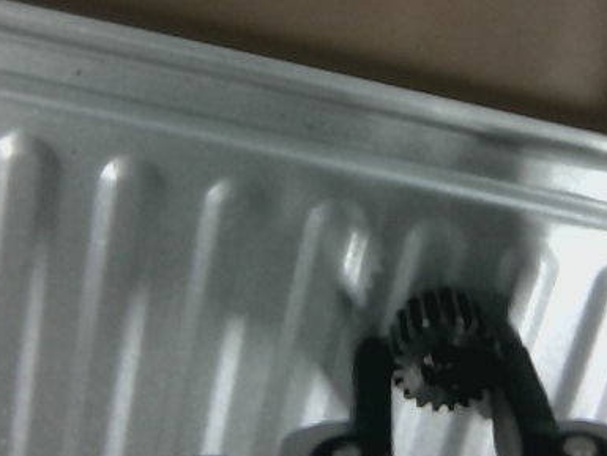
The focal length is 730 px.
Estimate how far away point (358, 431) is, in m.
0.121
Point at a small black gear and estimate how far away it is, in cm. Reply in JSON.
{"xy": [442, 338], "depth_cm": 14.0}
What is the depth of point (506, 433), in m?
0.139
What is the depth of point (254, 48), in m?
0.141
